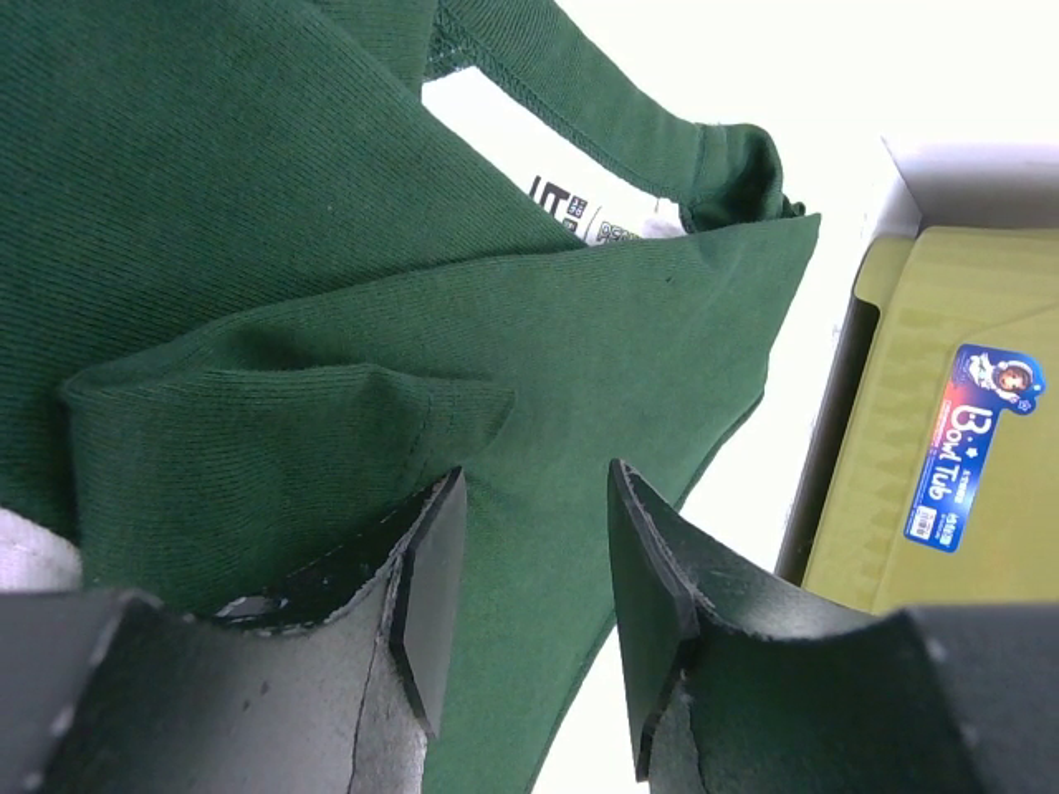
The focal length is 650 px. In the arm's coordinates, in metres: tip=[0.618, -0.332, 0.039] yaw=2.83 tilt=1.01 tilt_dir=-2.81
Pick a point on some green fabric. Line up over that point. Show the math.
Green fabric: at (285, 306)
Where the gripper would land: (479, 461)
Offset right in the image ≈ -0.048 m
Offset up in the image ≈ 0.048 m
Image right, in the arm's axes = (cos(yaw), sin(yaw)) = (cos(2.83), sin(2.83)) = (-0.952, 0.307)
Image up, in the arm's axes = (-sin(yaw), cos(yaw)) = (-0.307, -0.952)
Move = offset right * image right + offset up * image up = -0.048 * (-0.952, 0.307) + 0.048 * (-0.307, -0.952) = (0.031, -0.060) m
Target = tip + move = (0.618, -0.332) + (0.031, -0.060) = (0.649, -0.392) m
Length of the move = sqrt(0.031^2 + (-0.060)^2) = 0.068 m
Lined up already (within 0.02 m)? 0.068 >= 0.02, so no
